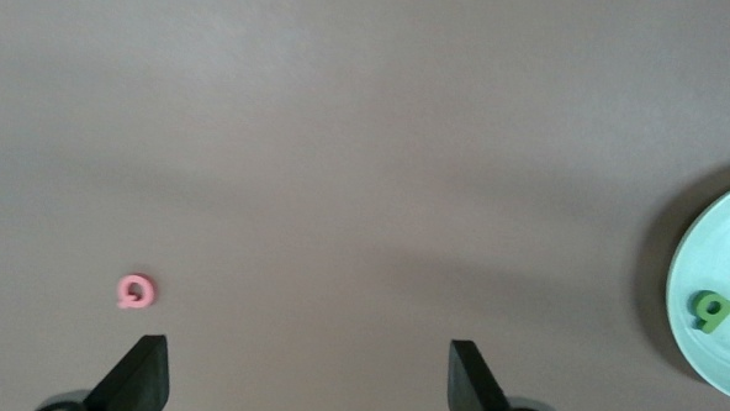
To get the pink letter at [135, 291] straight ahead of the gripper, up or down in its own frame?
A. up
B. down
B. down
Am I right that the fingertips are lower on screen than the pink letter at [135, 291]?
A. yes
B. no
A. yes
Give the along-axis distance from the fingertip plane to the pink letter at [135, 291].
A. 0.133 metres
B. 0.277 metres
B. 0.277 metres
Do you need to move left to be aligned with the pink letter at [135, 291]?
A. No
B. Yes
B. Yes
